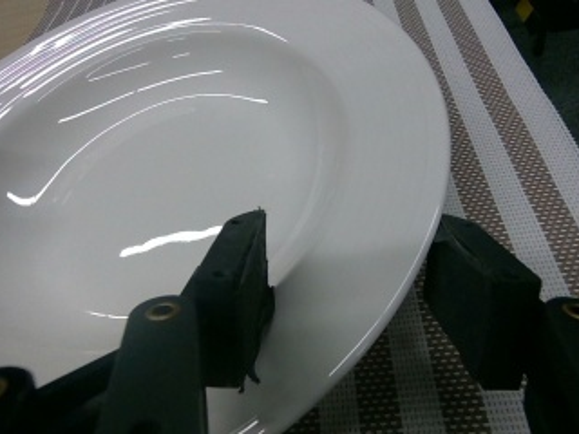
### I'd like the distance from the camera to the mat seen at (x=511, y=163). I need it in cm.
14.5 cm

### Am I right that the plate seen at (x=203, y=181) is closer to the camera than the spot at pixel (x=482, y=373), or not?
no

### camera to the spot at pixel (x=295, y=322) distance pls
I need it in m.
0.082 m

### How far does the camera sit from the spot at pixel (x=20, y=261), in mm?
153 mm

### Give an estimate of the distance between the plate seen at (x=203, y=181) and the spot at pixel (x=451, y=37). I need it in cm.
14.4 cm

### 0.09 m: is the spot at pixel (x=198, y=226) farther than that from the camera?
yes

